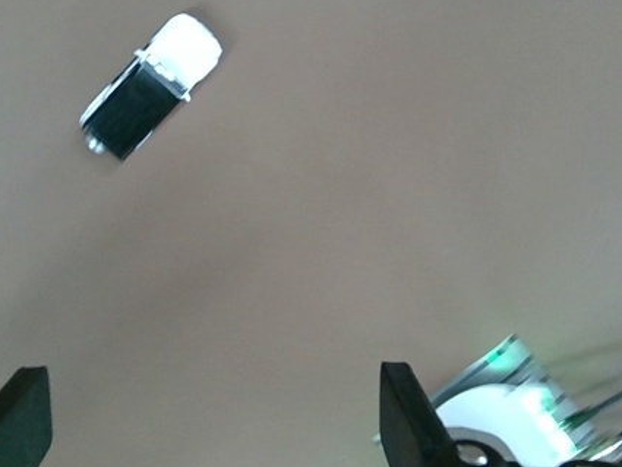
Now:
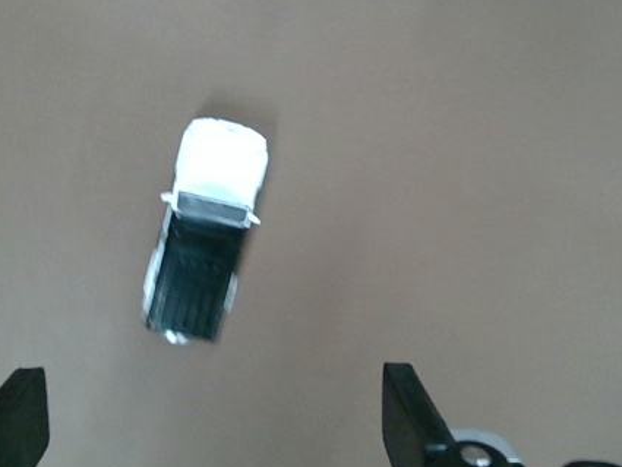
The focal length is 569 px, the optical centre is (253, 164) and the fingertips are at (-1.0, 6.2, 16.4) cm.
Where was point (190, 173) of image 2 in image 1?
[161, 46]
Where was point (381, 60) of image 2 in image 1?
[320, 43]
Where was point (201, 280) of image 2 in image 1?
[134, 117]
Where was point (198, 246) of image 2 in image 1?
[144, 95]
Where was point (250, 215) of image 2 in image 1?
[186, 94]
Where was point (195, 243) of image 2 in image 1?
[143, 92]
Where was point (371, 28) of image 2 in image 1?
[325, 19]
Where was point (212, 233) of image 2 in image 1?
[158, 92]
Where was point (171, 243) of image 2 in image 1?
[127, 84]
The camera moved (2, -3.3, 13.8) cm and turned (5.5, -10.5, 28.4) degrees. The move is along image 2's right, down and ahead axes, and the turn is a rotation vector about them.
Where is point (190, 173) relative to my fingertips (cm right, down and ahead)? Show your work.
In image 1: (161, 46)
Lens distortion: small
Without the rotation = (161, 46) rotated by (-5.5, 10.5, -28.4) degrees = (232, 133)
Shift in x = 232 − 190 = 42 px
Pixels from centre = 232 − 253 = -21 px
Depth = (focal length × move right − pixels from centre × move ahead) ÷ shift = (569 × 2 − (-21) × 13.8) ÷ 42 = (1138 − (-289.8)) ÷ 42 = 1427.8 ÷ 42 = 34.0 cm
Right of the camera = (x − centre x) × depth ÷ focal length = (190 − 253) × 34.0 ÷ 569 = -3.8 cm
Down from the camera = (y − centre y) × depth ÷ focal length = (173 − 164) × 34.0 ÷ 569 = 0.5 cm
Offset = (right, down, depth) − fingertips = (-3.8, 0.5, 34.0) − (-1.0, 6.2, 16.4) = (-2.8, -5.7, 17.6) cm
Between the fingers? no
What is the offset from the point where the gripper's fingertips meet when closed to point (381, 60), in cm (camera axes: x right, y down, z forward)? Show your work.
In image 1: (320, 43)
Lens distortion: small
Without the rotation = (320, 43) rotated by (-5.5, 10.5, -28.4) degrees = (368, 52)
Shift in x = 368 − 381 = -13 px
Pixels from centre = 368 − 253 = 115 px
Depth = (focal length × move right − pixels from centre × move ahead) ÷ shift = (569 × 2 − 115 × 13.8) ÷ (-13) = (1138 − 1587) ÷ (-13) = -449 ÷ (-13) = 34.5 cm
Right of the camera = (x − centre x) × depth ÷ focal length = (381 − 253) × 34.5 ÷ 569 = 7.8 cm
Down from the camera = (y − centre y) × depth ÷ focal length = (60 − 164) × 34.5 ÷ 569 = -6.3 cm
Offset = (right, down, depth) − fingertips = (7.8, -6.3, 34.5) − (-1.0, 6.2, 16.4) = (8.8, -12.5, 18.1) cm
Between the fingers? no
